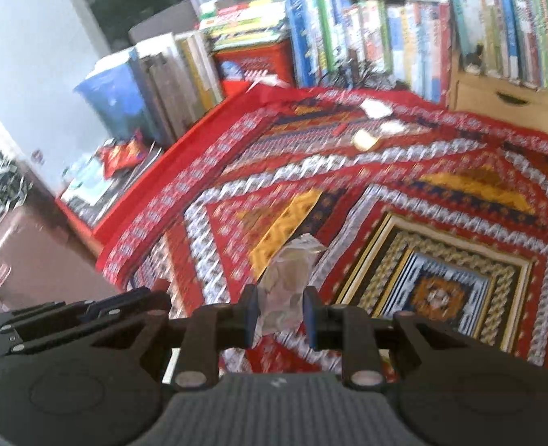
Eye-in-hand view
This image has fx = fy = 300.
Could you tell me how far apart the small white packet seen at (393, 127) and the white tissue seen at (376, 107) really are?
a) 9cm b) 4cm c) 6cm d) 3cm
=> c
Could you tell me how far apart the crumpled silvery wrapper seen at (289, 273) and the wooden drawer box seen at (518, 103) really are?
a) 84cm b) 57cm
=> b
Could you tell me how far apart the suitcase seen at (40, 261) and pixel (67, 196) really are?
a) 11cm b) 18cm
=> b
Could you tell me how far apart the patterned red cloth seen at (465, 188) and the yellowish peel seen at (364, 140) really are?
a) 13cm b) 20cm
=> b
Could you tell me how far apart pixel (352, 72) and pixel (358, 251) really are?
a) 75cm b) 129cm c) 43cm
=> c
Could you tell me how far apart pixel (97, 61) and pixel (537, 208) really are?
a) 96cm b) 206cm c) 45cm d) 21cm
=> a
Is distance camera to the suitcase seen at (40, 261) smaller than 100cm?
a) Yes b) No
=> a
which is deeper the yellowish peel seen at (364, 140) or the patterned red cloth seen at (465, 188)
a) the yellowish peel b) the patterned red cloth
=> a
